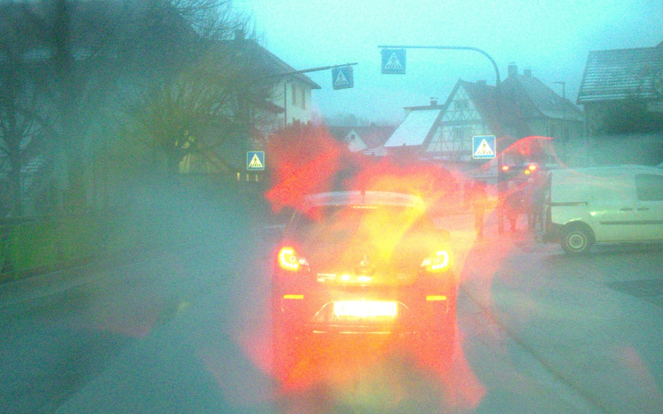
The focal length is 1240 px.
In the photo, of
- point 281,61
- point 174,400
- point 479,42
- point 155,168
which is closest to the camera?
point 174,400

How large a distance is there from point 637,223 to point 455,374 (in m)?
15.5

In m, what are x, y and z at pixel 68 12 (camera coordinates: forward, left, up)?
(24.03, 5.11, 3.76)

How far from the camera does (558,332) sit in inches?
511

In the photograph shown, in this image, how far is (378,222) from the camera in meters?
10.2

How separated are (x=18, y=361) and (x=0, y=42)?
14.7 m

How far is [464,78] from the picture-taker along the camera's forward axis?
41.0m

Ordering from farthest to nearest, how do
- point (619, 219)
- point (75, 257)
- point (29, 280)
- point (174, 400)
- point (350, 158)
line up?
1. point (350, 158)
2. point (619, 219)
3. point (75, 257)
4. point (29, 280)
5. point (174, 400)

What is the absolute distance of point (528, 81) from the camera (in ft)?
134

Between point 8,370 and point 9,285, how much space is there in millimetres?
7929

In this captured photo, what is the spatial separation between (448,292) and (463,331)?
1.10 feet

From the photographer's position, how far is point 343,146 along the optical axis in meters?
60.3

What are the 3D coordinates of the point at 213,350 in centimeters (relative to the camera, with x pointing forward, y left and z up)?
(1164, 111, -134)

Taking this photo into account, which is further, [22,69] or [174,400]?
[22,69]

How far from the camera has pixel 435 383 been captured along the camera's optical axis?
983 cm

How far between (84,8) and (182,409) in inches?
661

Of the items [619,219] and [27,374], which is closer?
[27,374]

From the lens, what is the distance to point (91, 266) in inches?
872

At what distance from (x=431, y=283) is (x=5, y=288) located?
9226 mm

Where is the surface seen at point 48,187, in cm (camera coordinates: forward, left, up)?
(5506, 1255, 86)

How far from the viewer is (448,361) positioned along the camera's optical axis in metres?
10.1

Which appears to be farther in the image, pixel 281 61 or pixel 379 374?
pixel 281 61

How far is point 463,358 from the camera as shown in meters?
10.0
